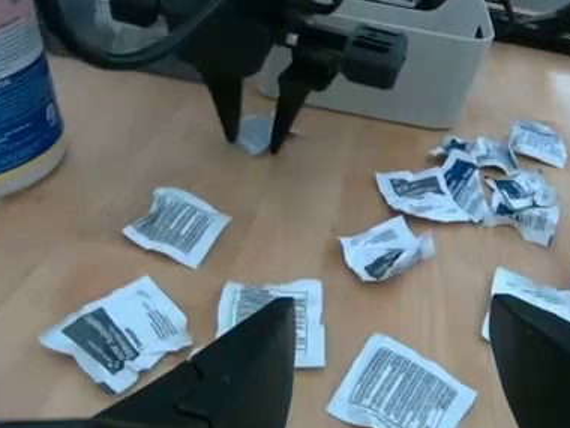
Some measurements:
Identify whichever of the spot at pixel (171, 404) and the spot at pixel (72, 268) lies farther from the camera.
spot at pixel (72, 268)
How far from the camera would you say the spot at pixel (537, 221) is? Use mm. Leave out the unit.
297
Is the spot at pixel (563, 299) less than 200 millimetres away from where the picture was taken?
no
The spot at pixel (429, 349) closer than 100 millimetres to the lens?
no
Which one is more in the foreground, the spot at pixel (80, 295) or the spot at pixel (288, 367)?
spot at pixel (288, 367)
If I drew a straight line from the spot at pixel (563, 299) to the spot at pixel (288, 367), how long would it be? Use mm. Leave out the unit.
223
